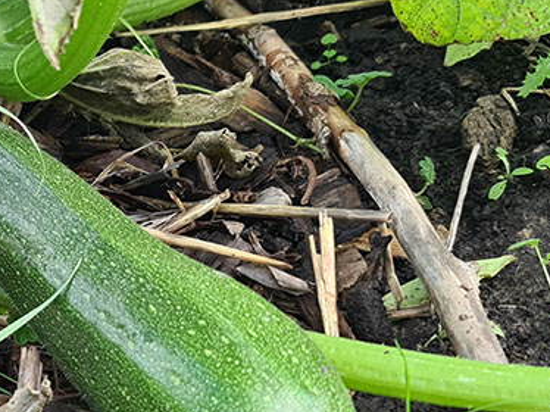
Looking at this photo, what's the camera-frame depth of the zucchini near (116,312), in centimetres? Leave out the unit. 59.9
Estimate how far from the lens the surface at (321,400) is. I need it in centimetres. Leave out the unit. 56.6
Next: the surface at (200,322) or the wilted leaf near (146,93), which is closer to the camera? surface at (200,322)
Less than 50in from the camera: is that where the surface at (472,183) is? Yes
